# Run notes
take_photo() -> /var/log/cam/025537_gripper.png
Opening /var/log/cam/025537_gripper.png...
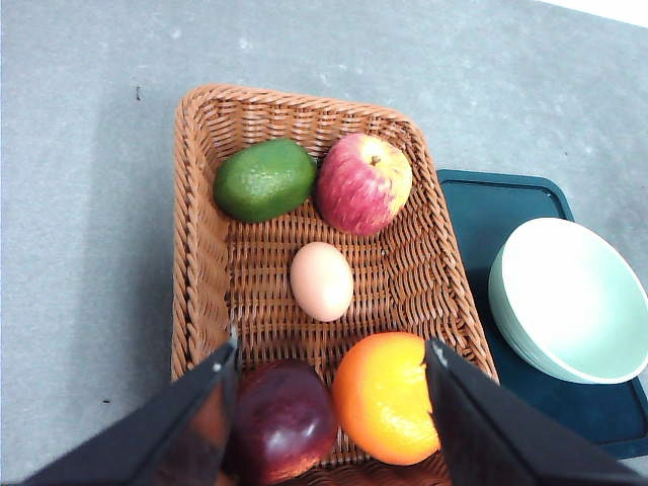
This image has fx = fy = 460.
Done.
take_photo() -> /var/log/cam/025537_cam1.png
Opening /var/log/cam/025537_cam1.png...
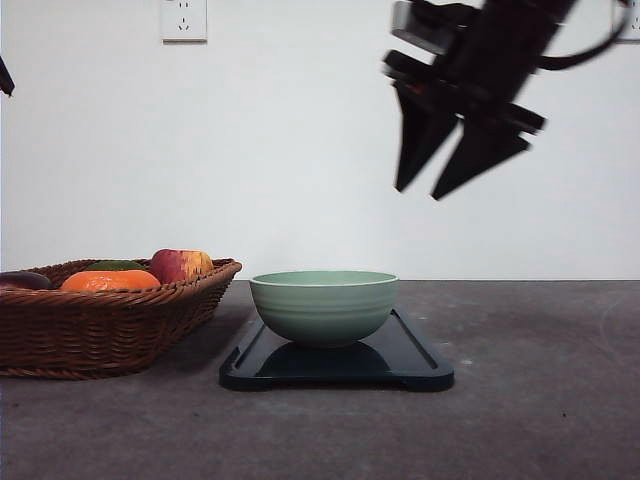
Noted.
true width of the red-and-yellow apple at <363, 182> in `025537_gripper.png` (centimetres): 6.8
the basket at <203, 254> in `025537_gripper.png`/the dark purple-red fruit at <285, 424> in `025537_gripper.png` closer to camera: dark purple-red fruit
